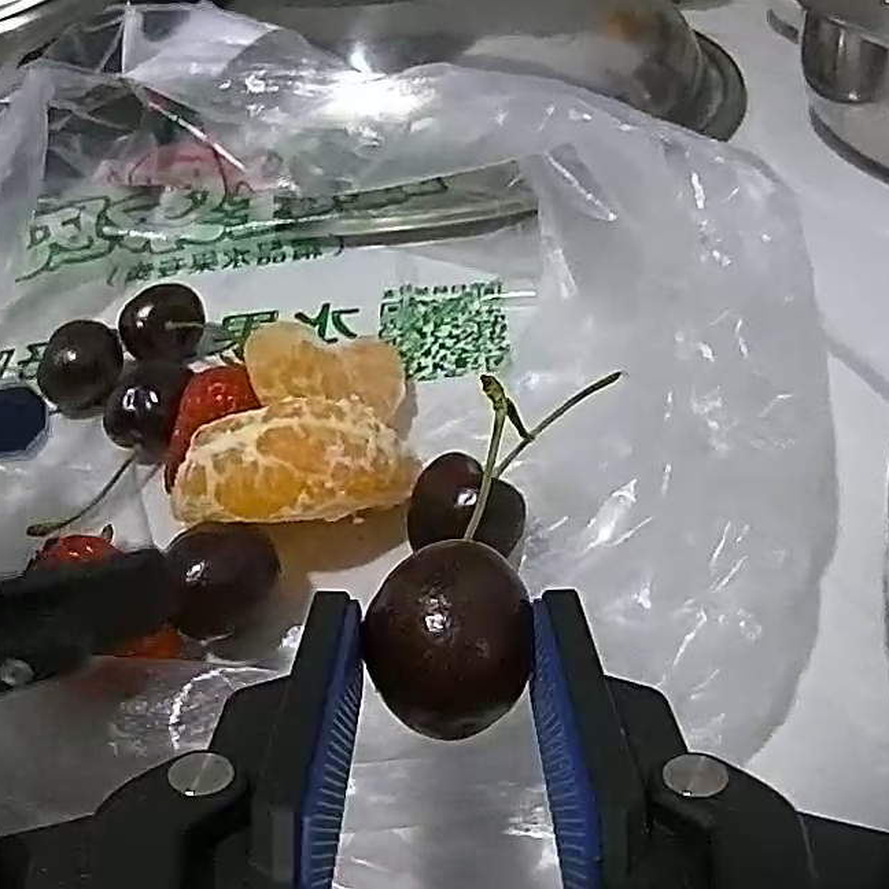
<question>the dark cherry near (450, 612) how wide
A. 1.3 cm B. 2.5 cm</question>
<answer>B. 2.5 cm</answer>
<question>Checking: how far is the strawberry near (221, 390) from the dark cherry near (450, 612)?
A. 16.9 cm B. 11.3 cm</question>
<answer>B. 11.3 cm</answer>
